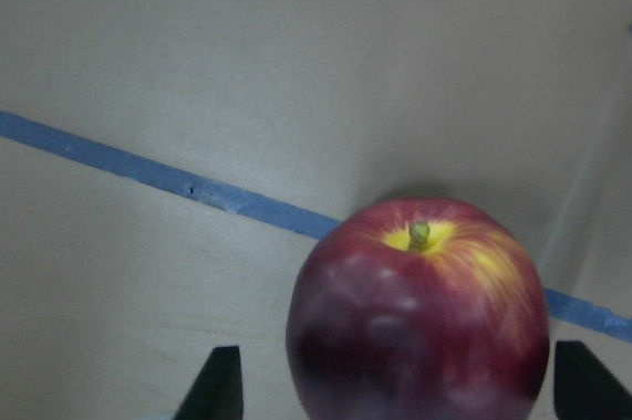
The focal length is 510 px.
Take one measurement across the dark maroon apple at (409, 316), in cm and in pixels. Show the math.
True span ≈ 7.6 cm
Edges: (289, 316), (547, 316)
Apparent span = 547 - 289 = 258 px
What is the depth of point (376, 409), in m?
0.136
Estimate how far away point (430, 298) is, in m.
0.135
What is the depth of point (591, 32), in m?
0.172
